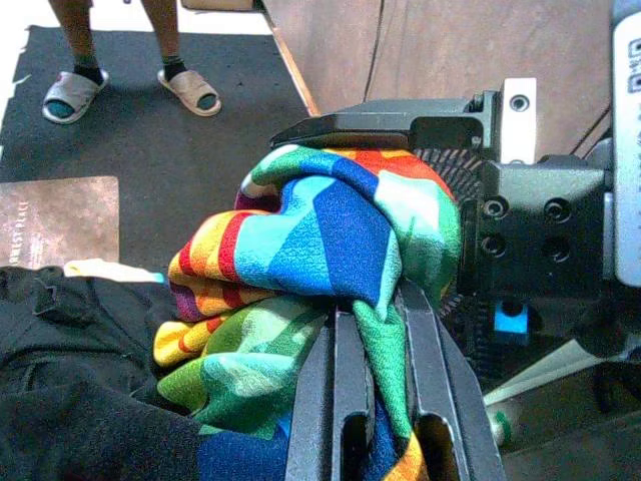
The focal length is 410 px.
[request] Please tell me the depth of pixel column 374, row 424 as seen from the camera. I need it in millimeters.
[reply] About 73mm.
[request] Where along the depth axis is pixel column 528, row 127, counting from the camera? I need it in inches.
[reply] Close to 4.7in.
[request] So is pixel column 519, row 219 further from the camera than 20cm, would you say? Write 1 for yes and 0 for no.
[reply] 0
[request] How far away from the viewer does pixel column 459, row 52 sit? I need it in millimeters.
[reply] Looks like 643mm.
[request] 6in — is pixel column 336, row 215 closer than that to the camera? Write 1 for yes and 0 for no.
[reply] 1
